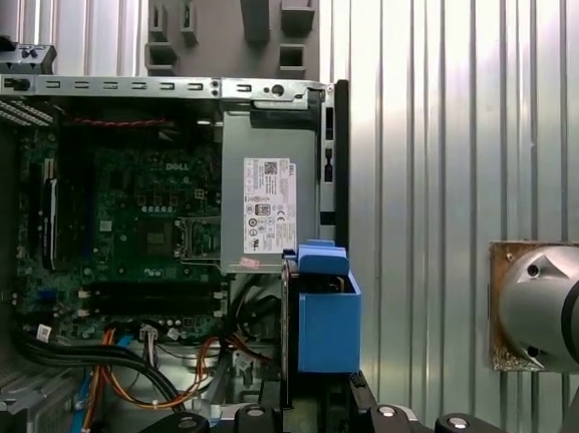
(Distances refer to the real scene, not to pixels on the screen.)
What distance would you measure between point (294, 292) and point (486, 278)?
428mm

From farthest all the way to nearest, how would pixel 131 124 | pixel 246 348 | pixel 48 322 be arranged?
pixel 48 322
pixel 246 348
pixel 131 124

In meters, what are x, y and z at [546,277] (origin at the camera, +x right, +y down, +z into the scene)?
(0.283, 0.067, 0.430)

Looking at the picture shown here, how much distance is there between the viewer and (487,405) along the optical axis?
1.570 ft

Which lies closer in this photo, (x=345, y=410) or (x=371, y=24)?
(x=345, y=410)

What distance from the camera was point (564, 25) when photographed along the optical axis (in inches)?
19.88

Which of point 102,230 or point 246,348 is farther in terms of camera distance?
point 102,230

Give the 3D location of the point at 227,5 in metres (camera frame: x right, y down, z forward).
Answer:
(-0.075, -0.256, 0.482)

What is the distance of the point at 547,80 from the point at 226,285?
475mm

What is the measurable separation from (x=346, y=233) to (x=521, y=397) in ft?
1.19

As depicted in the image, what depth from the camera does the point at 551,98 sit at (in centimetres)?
49.9

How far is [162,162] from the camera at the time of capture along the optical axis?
46.1 cm

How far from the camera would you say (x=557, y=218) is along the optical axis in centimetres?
49.2

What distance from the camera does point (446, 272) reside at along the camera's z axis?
0.48 m

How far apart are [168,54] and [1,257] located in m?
0.29

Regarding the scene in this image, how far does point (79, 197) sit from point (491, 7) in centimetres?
54.8

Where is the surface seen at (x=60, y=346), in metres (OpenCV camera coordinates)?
(-0.223, 0.127, 0.381)

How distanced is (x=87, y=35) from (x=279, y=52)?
0.769ft

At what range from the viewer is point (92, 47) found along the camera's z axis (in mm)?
482

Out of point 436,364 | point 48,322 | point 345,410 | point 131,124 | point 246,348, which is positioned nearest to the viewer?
point 345,410

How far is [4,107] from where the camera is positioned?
0.39m

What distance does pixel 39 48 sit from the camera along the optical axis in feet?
1.17

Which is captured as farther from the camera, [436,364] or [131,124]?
[436,364]
